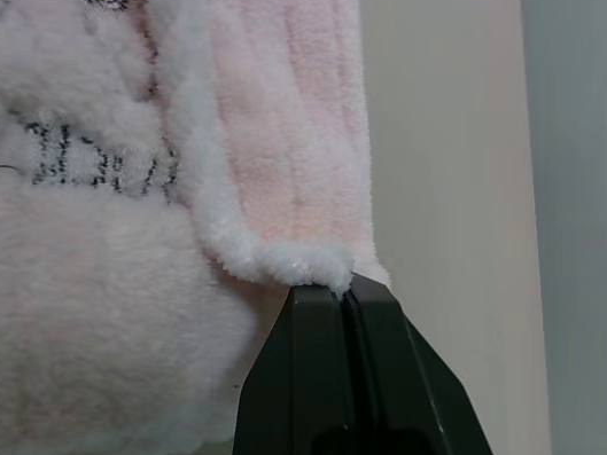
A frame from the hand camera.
### Estimate the true distance between the spot at pixel (153, 264) and the spot at pixel (76, 85). I need it in centimeters. Tell me briefly.
Straight line: 2.9 cm.

### What's the depth of the spot at pixel (235, 164) in this frame in centimeters? Tell me briefly.
The camera is 8.5 cm from the spot at pixel (235, 164).

### The spot at pixel (110, 429) and the spot at pixel (305, 142): distance in centimeters? Tell me briefly.
Close to 6.7 cm.

### is the spot at pixel (305, 142) nearer to camera compared to the spot at pixel (76, 85)
Answer yes or no.
No

### What is the depth value of the spot at pixel (79, 75) in centimeters? Tell me briefly.
Around 6.3 cm.

### So how far away from us is the spot at pixel (153, 264) in this picture in centimeters? Tell me briefly.
It's about 7.2 cm away.

### Distance of the spot at pixel (195, 413) from camera < 20 cm? Answer yes or no.
Yes

### please estimate depth for the spot at pixel (110, 429)
I need it in centimeters. Tell me briefly.
Its depth is about 6.5 cm.

